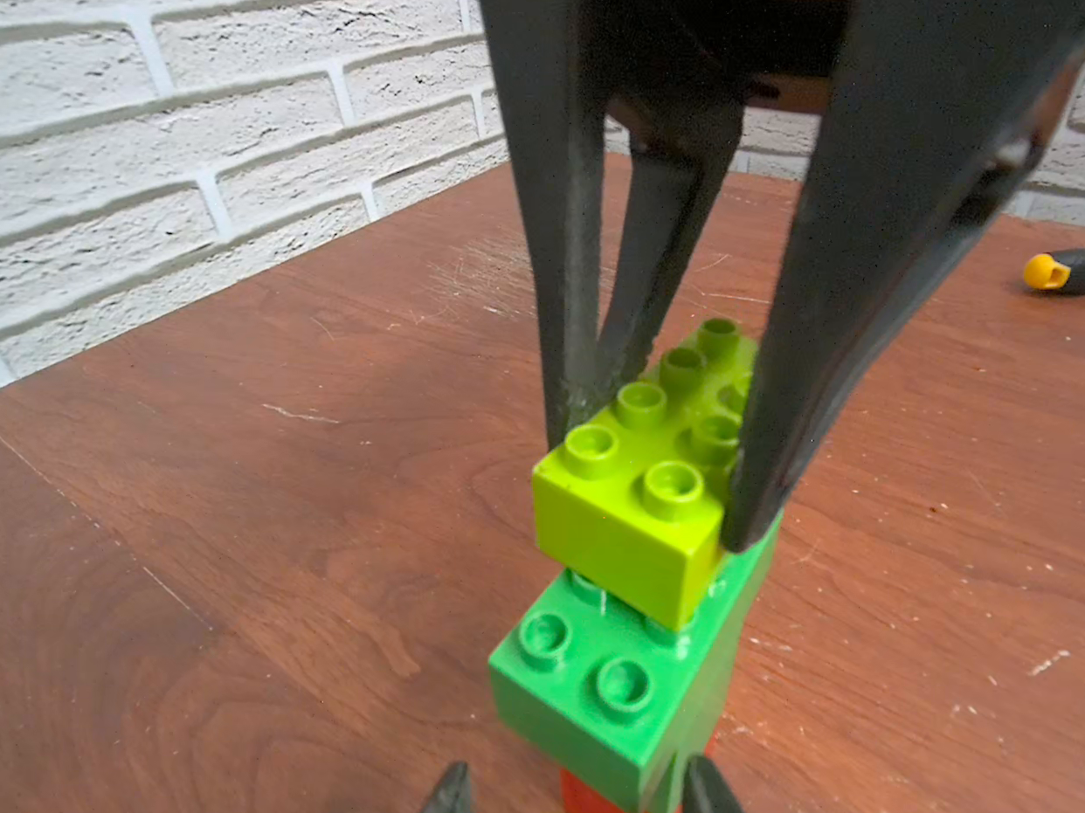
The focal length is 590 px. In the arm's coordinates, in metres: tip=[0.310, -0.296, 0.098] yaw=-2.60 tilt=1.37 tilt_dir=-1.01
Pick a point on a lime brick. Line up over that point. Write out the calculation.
Lime brick: pixel (633, 484)
Where the gripper would land: (584, 776)
Error right in the picture ≈ 0.010 m
Error up in the picture ≈ 0.027 m
Picture right, in the arm's axes = (cos(yaw), sin(yaw)) = (cos(-2.60), sin(-2.60)) = (-0.857, -0.516)
Picture up, in the arm's axes = (-sin(yaw), cos(yaw)) = (0.516, -0.857)
Move = error right × picture right + error up × picture up = 0.010 × (-0.857, -0.516) + 0.027 × (0.516, -0.857) = (0.005, -0.028) m
Target = tip + move = (0.310, -0.296) + (0.005, -0.028) = (0.315, -0.324) m
Length of the move = √(0.005² + (-0.028)²) = 0.028 m
Lined up already (within 0.02 m)? 0.028 ≥ 0.02, so no
